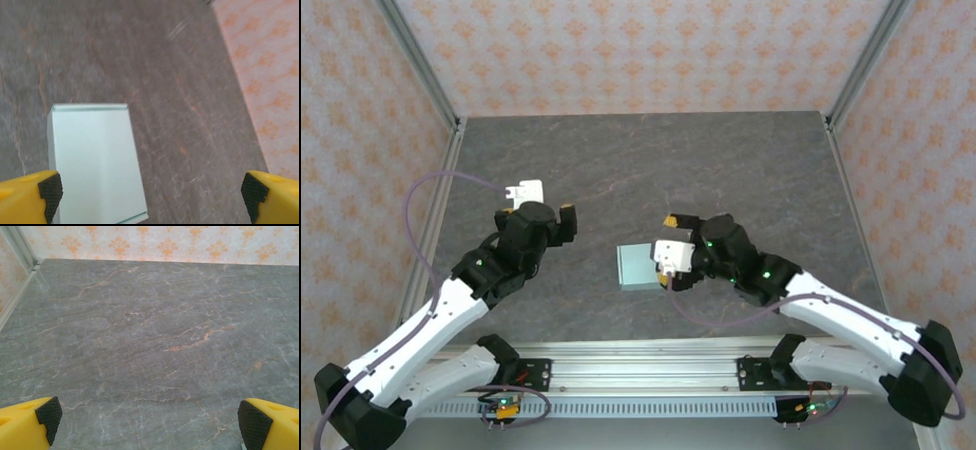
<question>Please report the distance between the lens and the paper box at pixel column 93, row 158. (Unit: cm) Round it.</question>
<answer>21 cm</answer>
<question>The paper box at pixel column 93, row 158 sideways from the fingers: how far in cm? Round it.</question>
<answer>left: 7 cm</answer>
